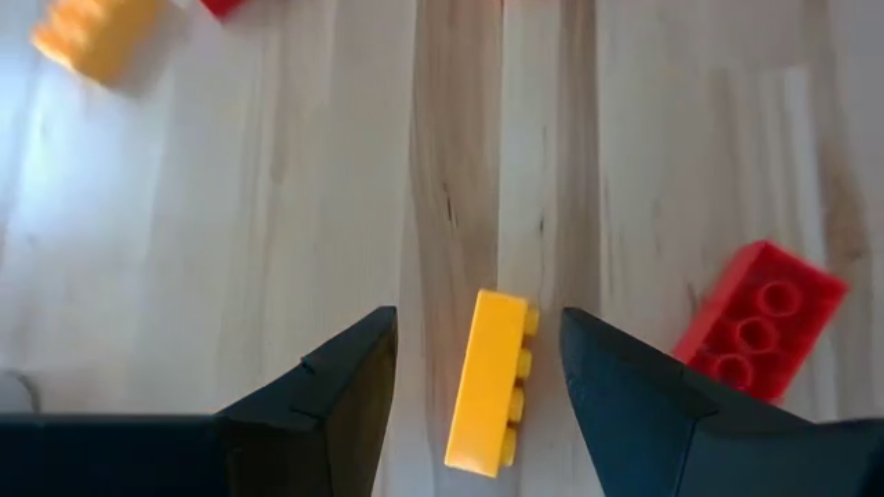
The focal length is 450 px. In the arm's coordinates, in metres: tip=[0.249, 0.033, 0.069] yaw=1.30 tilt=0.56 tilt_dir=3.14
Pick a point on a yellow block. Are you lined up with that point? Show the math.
Yellow block: at (491, 383)
Going straight down, the gripper lands at: (499, 332)
Error right in the image ≈ -0.003 m
Error up in the image ≈ -0.019 m
Image right, in the arm's axes = (cos(yaw), sin(yaw)) = (cos(1.30), sin(1.30)) = (0.267, 0.964)
Image up, in the arm's axes = (-sin(yaw), cos(yaw)) = (-0.964, 0.267)
Move = error right × image right + error up × image up = -0.003 × (0.267, 0.964) + (-0.019) × (-0.964, 0.267) = (0.018, -0.008) m
Target = tip + move = (0.249, 0.033) + (0.018, -0.008) = (0.267, 0.025) m
Distance to move = √(0.018² + (-0.008)²) = 0.01970 m
Lined up (within 0.02 m)? 0.01970 < 0.02, so yes
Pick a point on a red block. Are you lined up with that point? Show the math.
Red block: at (758, 318)
Going straight down, the gripper lands at: (499, 332)
Error right in the image ≈ 0.094 m
Error up in the image ≈ 0.004 m
Image right, in the arm's axes = (cos(yaw), sin(yaw)) = (cos(1.30), sin(1.30)) = (0.267, 0.964)
Image up, in the arm's axes = (-sin(yaw), cos(yaw)) = (-0.964, 0.267)
Move = error right × image right + error up × image up = 0.094 × (0.267, 0.964) + 0.004 × (-0.964, 0.267) = (0.021, 0.092) m
Target = tip + move = (0.249, 0.033) + (0.021, 0.092) = (0.270, 0.125) m
Distance to move = √(0.021² + 0.092²) = 0.094 m
Lined up (within 0.02 m)? 0.094 ≥ 0.02, so no
